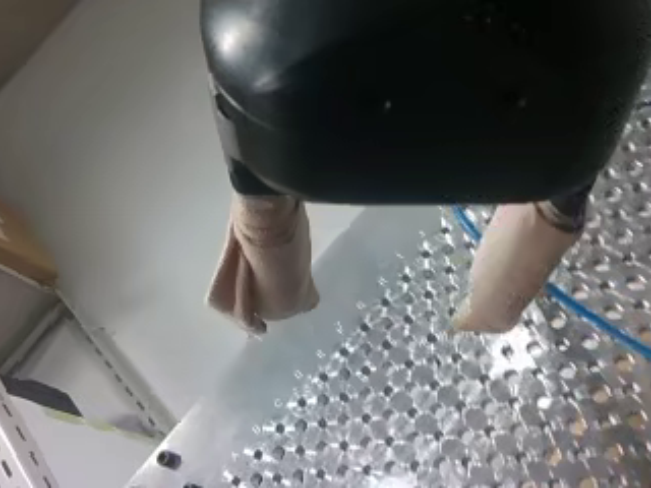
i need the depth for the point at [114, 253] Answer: 157 cm
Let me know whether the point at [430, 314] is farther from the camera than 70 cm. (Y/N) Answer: N
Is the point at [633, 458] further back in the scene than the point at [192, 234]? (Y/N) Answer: N
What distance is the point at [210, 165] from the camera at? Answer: 156 cm
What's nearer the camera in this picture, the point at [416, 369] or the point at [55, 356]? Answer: the point at [416, 369]
